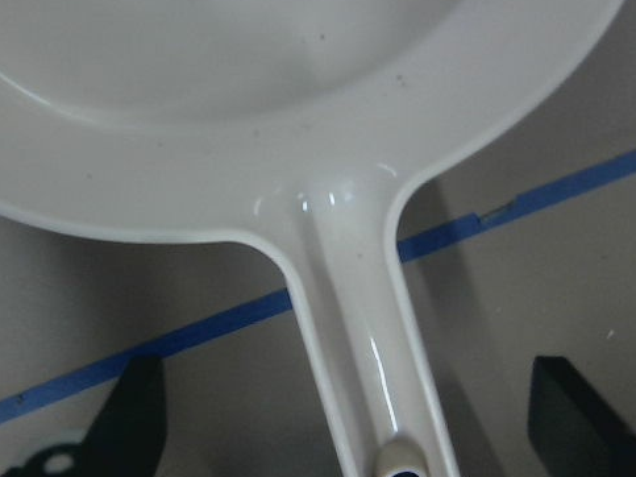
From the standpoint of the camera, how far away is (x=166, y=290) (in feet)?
0.738

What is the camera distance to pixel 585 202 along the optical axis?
0.783ft

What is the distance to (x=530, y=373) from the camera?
262 millimetres

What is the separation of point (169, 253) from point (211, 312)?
0.029 m

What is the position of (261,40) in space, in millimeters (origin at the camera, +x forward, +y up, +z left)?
(196, 65, 19)

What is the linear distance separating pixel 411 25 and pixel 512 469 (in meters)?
0.197

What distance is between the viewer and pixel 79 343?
0.745 ft

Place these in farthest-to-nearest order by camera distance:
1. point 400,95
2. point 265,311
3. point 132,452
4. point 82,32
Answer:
point 265,311 > point 400,95 > point 82,32 > point 132,452

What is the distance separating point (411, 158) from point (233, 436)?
0.133 meters

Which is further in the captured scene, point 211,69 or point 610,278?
point 610,278

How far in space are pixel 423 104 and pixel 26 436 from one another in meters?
0.195

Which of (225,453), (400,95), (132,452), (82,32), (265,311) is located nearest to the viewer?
(132,452)

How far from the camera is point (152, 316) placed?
228 millimetres

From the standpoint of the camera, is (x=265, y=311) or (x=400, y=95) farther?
(x=265, y=311)

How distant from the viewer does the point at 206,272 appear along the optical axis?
22.4 centimetres

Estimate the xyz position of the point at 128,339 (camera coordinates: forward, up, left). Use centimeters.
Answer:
(22.9, -3.8, 7.2)

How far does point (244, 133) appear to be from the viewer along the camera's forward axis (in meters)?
0.205

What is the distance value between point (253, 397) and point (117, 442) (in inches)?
5.84

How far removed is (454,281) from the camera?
0.242 metres

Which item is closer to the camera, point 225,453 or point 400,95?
point 400,95

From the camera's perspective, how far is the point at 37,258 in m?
0.213

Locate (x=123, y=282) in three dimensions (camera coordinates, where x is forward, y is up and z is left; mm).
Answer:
(221, -16, 71)

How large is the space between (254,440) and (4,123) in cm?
15.5
